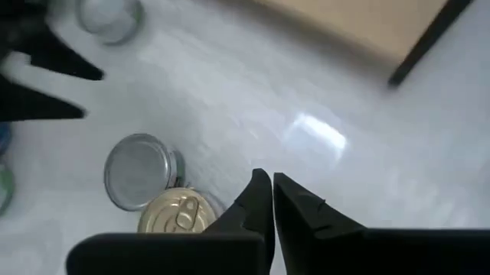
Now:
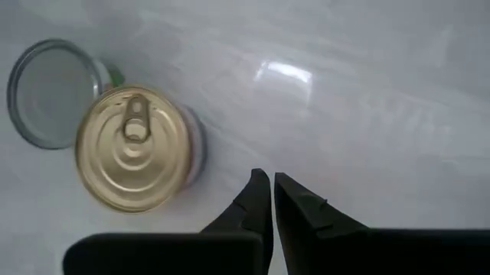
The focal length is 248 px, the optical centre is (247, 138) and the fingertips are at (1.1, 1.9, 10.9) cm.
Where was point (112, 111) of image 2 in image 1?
[172, 203]
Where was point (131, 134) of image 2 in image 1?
[180, 222]
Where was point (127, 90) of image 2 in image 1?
[186, 192]
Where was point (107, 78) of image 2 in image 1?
[175, 168]
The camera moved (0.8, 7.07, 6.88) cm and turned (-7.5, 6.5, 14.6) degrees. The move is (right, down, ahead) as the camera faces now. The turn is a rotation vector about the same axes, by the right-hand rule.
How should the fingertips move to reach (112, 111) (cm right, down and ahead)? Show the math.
Same point in image 1: (172, 203)
Lens distortion: small
Without the rotation = (172, 203) rotated by (7.5, -6.5, -14.6) degrees = (158, 192)
Disparity in y = 192 − 111 = 81 px
Pixels from centre = 192 − 138 = 54 px
Depth = (focal length × move down − pixels from centre × move ahead) / disparity = (248 × 7.07 − 54 × 6.88) / 81 = (1753.36 − 371.52) / 81 = 1381.84 / 81 = 17.1 cm
Right of the camera = (x − centre x) × depth / focal length = (112 − 247) × 17.1 / 248 = -9.3 cm
Down from the camera = (y − centre y) × depth / focal length = (111 − 138) × 17.1 / 248 = -1.9 cm
From the fingertips = (right, down, depth) − fingertips = (-9.3, -1.9, 17.1) − (1.1, 1.9, 10.9) = (-10.4, -3.8, 6.2) cm
Between the fingers? no
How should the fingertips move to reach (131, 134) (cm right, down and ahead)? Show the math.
Same point in image 1: (180, 222)
Lens distortion: small
Without the rotation = (180, 222) rotated by (7.5, -6.5, -14.6) degrees = (172, 207)
Disparity in y = 207 − 134 = 73 px
Pixels from centre = 207 − 138 = 69 px
Depth = (focal length × move down − pixels from centre × move ahead) / disparity = (248 × 7.07 − 69 × 6.88) / 73 = (1753.36 − 474.72) / 73 = 1278.64 / 73 = 17.5 cm
Right of the camera = (x − centre x) × depth / focal length = (131 − 247) × 17.5 / 248 = -8.2 cm
Down from the camera = (y − centre y) × depth / focal length = (134 − 138) × 17.5 / 248 = -0.3 cm
From the fingertips = (right, down, depth) − fingertips = (-8.2, -0.3, 17.5) − (1.1, 1.9, 10.9) = (-9.3, -2.2, 6.6) cm
Between the fingers? no
